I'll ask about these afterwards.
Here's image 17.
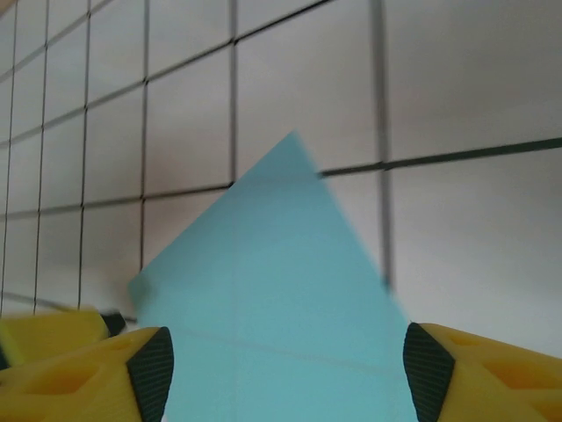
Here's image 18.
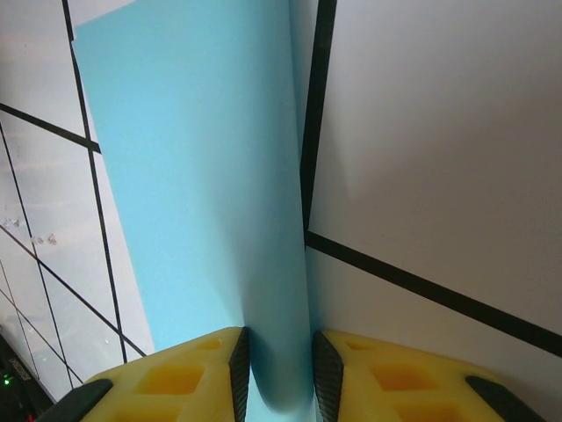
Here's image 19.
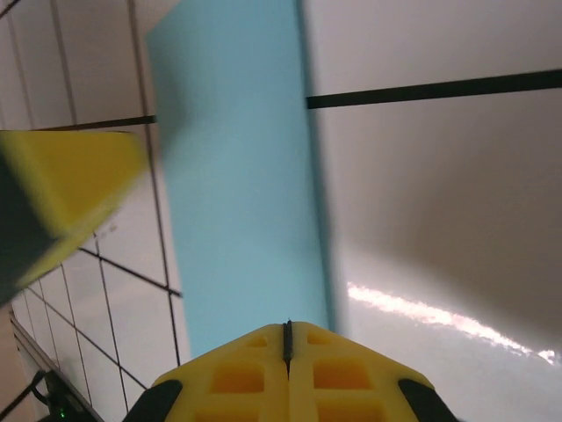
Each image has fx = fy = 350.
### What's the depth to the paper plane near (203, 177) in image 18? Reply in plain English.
From where the picture was taken, the paper plane near (203, 177) in image 18 is about 3.8 in away.

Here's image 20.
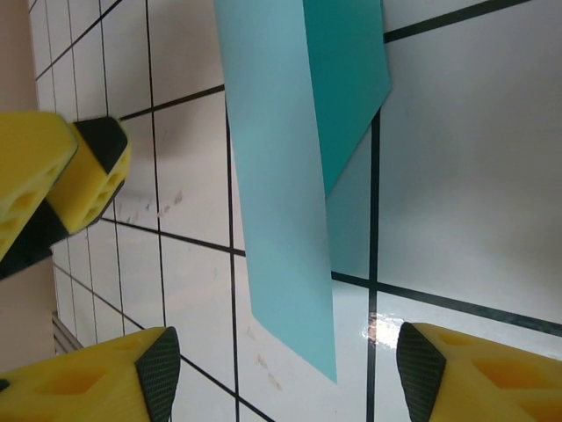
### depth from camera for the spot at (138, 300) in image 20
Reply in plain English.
The camera sees the spot at (138, 300) in image 20 at a depth of 13.2 in.

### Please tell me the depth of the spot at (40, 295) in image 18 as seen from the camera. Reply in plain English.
In camera coordinates, the spot at (40, 295) in image 18 has a depth of 10.1 in.

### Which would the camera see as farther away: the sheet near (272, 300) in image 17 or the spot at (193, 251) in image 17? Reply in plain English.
Of the sheet near (272, 300) in image 17 and the spot at (193, 251) in image 17, the one with the larger depth is the spot at (193, 251) in image 17.

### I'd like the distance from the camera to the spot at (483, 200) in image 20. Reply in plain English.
The distance from the camera to the spot at (483, 200) in image 20 comes out to 4.6 in.

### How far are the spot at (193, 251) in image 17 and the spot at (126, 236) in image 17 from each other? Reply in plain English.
Measured point to point, the spot at (193, 251) in image 17 and the spot at (126, 236) in image 17 are 3.4 in apart.

